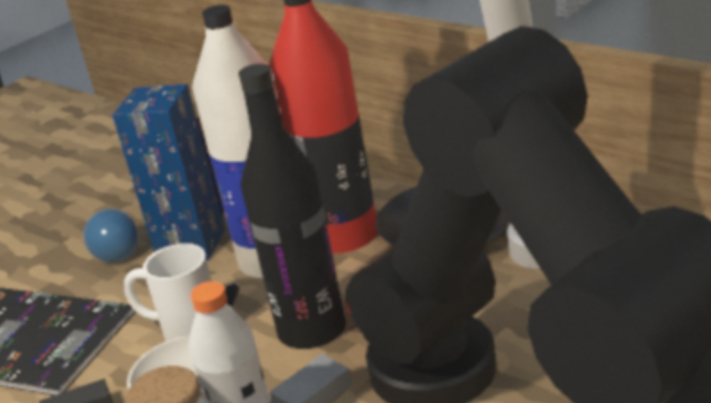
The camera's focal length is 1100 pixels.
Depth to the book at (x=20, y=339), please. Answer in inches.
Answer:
About 48.3 inches.
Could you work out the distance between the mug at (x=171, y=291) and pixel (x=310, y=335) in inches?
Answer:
About 6.0 inches.
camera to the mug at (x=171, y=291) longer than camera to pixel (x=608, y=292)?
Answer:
Yes.
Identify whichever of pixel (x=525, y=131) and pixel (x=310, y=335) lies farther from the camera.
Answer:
Pixel (x=310, y=335).
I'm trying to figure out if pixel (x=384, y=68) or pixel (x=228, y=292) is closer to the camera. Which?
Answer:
Pixel (x=228, y=292).
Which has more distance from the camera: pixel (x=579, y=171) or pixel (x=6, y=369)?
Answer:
Pixel (x=6, y=369).
